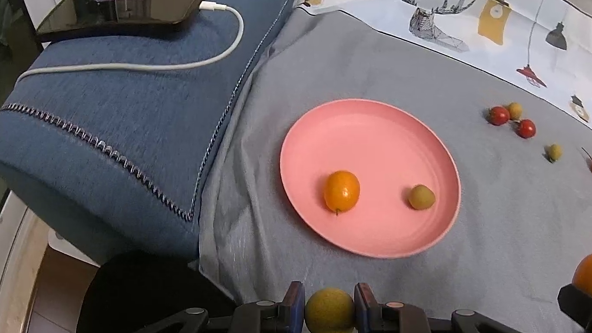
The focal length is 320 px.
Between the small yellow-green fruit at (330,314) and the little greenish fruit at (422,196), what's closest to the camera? The small yellow-green fruit.
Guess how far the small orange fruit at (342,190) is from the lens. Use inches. About 12 inches.
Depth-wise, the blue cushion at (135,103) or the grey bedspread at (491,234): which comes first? The blue cushion.
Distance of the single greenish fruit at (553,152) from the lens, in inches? About 17 inches.
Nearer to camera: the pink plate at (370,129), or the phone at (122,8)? The phone.
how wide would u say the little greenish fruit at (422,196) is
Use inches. About 1 inch.
